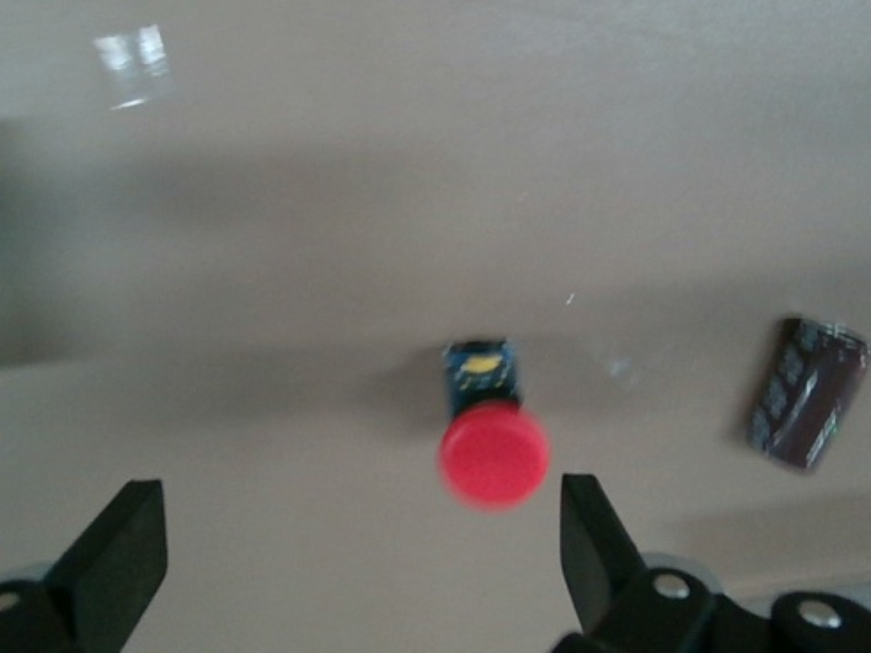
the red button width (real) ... 38 mm
